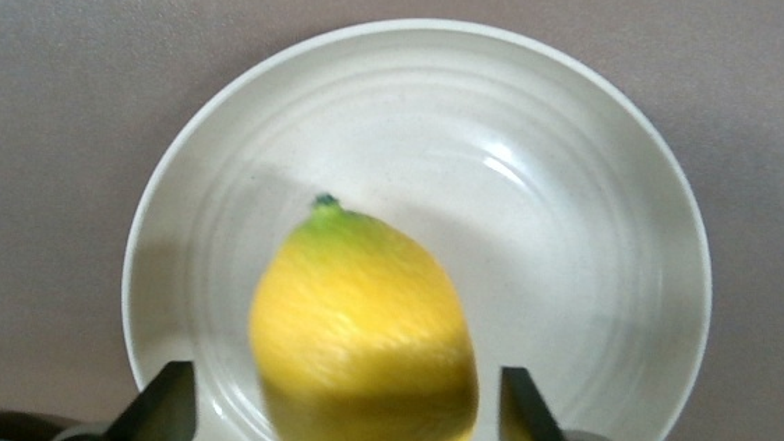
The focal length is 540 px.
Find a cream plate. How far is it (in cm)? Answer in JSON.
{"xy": [544, 212], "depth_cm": 19.0}
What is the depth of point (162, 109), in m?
0.19
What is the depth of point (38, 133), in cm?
19.3
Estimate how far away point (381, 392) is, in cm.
14.5
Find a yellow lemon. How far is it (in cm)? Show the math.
Pixel: (366, 352)
Endpoints: (258, 375), (466, 322)
Size in pixels = sqrt((466 - 258)**2 + (375 - 322)**2) = 215 px
Physical size ~ 6.3 cm
Depth = focal length * physical size / size in pixels = 540 * 6.3 / 215 = 15.8 cm
